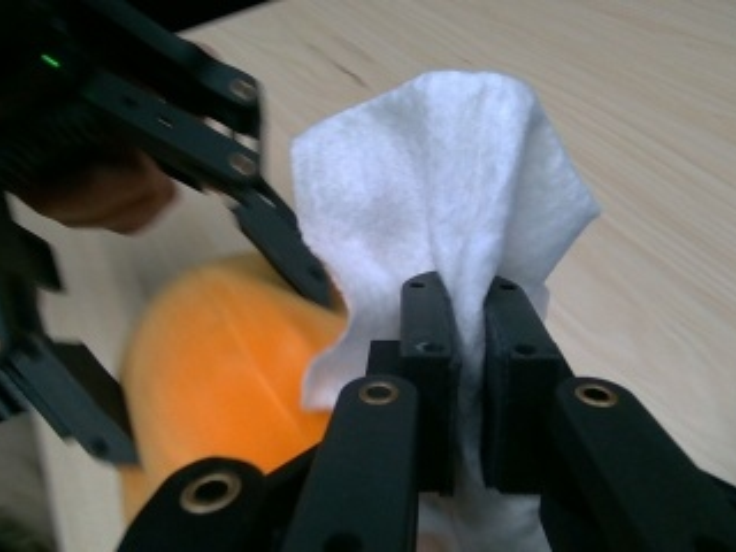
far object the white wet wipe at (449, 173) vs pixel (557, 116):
Pixel (557, 116).
